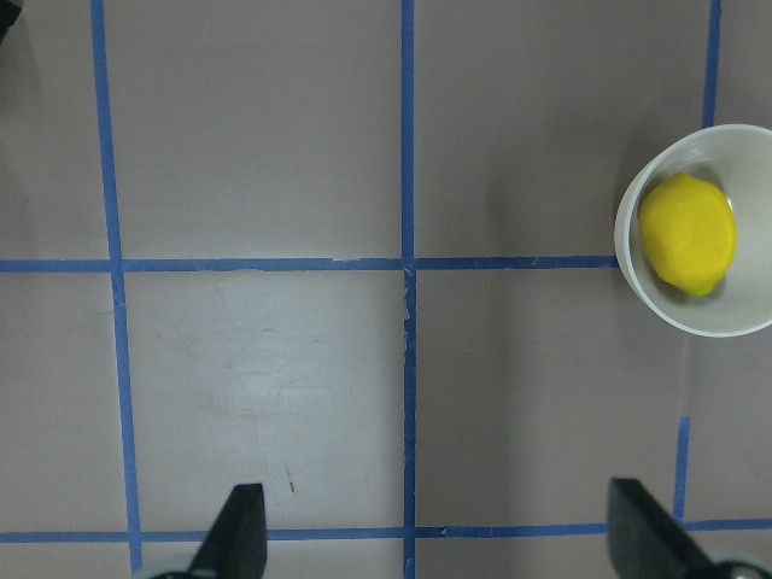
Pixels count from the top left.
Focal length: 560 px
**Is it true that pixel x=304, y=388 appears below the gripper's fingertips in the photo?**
No

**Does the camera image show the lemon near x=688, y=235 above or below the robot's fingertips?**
Above

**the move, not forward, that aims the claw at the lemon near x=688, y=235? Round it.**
Right 8 inches; up 3 inches

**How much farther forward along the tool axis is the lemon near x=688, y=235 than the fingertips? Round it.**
About 10 inches

